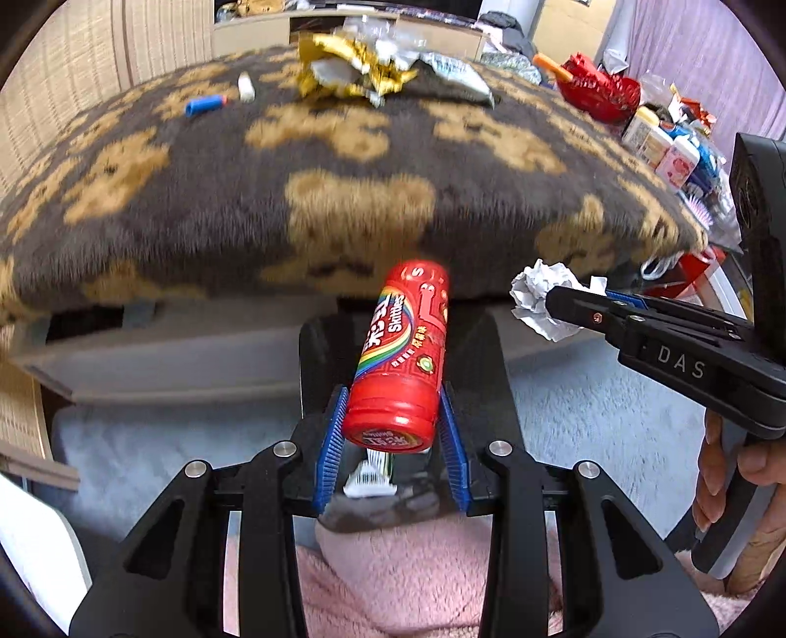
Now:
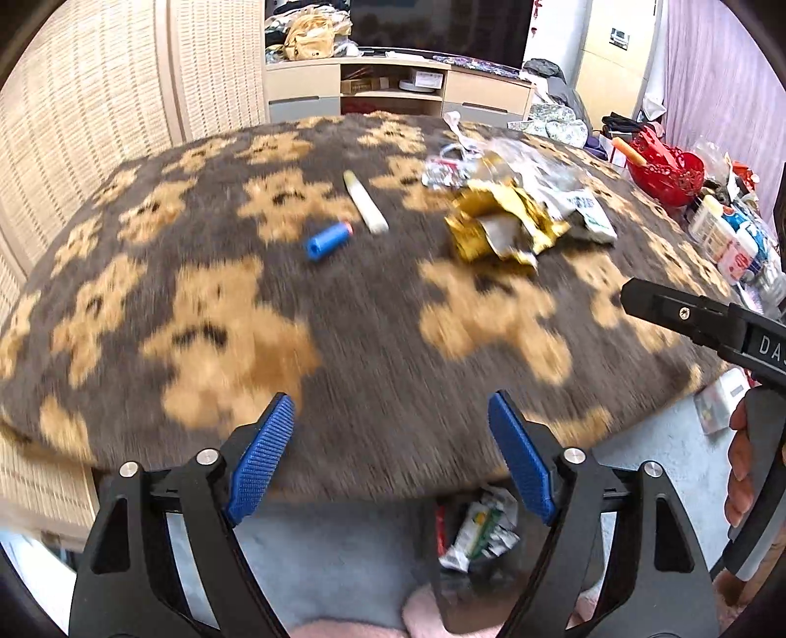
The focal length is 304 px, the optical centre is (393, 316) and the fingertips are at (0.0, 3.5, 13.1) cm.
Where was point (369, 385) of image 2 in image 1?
[192, 170]
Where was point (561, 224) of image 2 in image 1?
[408, 73]
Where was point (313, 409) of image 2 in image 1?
[150, 189]
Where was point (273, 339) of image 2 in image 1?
[144, 161]
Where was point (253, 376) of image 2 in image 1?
[122, 181]
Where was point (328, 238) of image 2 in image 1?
[202, 101]
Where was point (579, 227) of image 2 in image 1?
[438, 82]
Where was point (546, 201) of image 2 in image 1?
[393, 58]
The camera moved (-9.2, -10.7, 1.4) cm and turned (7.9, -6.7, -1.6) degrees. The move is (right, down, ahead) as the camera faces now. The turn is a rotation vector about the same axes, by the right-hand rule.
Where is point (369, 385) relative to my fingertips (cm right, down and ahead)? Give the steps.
Same point in image 1: (192, 170)
Lens distortion: too large to triangulate
Estimated depth ≈ 14.9 cm
Right of the camera = (x - centre x) * depth / focal length = (369 - 393) * 14.9 / 304 = -1.2 cm
Down from the camera = (y - centre y) * depth / focal length = (385 - 316) * 14.9 / 304 = 3.4 cm
Offset = (right, down, depth) - fingertips = (-1.2, 3.4, 14.9) - (0.0, 3.5, 13.1) = (-1.2, -0.1, 1.8) cm
Would closing now pinch that exact spot? no
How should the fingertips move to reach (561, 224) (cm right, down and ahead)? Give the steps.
Same point in image 1: (408, 73)
Lens distortion: too large to triangulate
Estimated depth ≈ 21.3 cm
Right of the camera ≈ 13.8 cm
Down from the camera ≈ -7.5 cm
Offset = (right, down, depth) - fingertips = (13.8, -7.5, 21.3) - (0.0, 3.5, 13.1) = (13.8, -11.0, 8.2) cm
Would closing now pinch that exact spot? no
